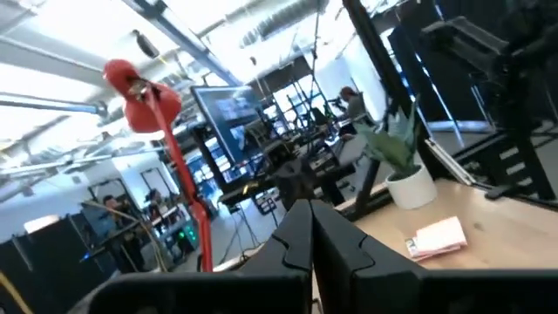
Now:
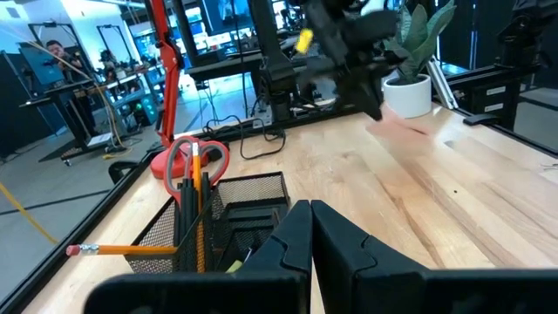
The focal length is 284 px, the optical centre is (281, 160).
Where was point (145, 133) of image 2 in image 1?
[190, 261]
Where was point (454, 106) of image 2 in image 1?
[472, 181]
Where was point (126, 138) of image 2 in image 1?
[173, 269]
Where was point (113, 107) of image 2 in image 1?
[159, 242]
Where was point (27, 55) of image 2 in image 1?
[86, 213]
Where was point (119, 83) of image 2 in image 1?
[162, 218]
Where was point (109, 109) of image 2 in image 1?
[155, 244]
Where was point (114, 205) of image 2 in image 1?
out of view
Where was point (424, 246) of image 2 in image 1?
out of view
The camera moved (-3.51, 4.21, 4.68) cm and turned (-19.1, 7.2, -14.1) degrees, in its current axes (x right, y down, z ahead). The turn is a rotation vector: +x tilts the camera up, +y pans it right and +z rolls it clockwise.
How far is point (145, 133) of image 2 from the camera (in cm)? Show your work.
Same point in image 1: (190, 261)
Lens distortion: small
With the camera's turn undone = (190, 261) rotated by (19.1, -7.2, 14.1) degrees = (143, 136)
Shift in y = 136 - 133 = 3 px, too small to triangulate
Depth ~ 395.1 cm
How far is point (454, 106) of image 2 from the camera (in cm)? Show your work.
Same point in image 1: (472, 181)
Lens distortion: small
With the camera's turn undone = (472, 181) rotated by (19.1, -7.2, 14.1) degrees = (426, 127)
Shift in x = 426 - 454 = -28 px
Pixels from centre = 426 - 281 = 145 px
Depth = (focal length * move right - pixels from centre * move ahead) / shift = (284 * (-3.51) - 145 * 4.68) / (-28) = (-996.84 - 678.6) / (-28) = -1675.44 / (-28) = 59.8 cm
